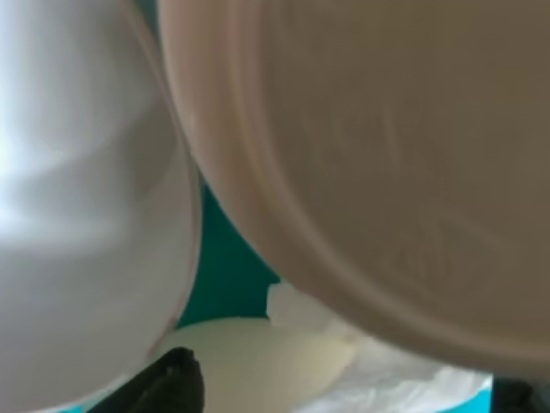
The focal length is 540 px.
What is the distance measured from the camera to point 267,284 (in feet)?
0.485

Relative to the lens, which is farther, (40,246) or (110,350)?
(40,246)

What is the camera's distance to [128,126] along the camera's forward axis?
0.419 feet

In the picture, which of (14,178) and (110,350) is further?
(14,178)

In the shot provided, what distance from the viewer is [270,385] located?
4.70 inches

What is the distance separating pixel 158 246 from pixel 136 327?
0.065ft

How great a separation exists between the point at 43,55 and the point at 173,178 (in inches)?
1.48

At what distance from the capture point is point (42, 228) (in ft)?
0.475

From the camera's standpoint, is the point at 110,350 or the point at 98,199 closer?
the point at 110,350

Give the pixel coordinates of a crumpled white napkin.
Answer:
(355,393)

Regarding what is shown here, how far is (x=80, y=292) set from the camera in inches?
5.25

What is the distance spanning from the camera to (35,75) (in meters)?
0.125

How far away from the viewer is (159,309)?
0.105 meters

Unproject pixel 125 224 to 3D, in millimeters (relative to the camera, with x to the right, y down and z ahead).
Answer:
(-35, 4, 136)

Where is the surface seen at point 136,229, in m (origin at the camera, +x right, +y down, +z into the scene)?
(-0.032, 0.005, 0.133)

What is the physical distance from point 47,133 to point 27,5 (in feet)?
0.096

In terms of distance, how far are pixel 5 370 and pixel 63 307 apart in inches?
0.66

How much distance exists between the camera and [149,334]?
0.340 ft
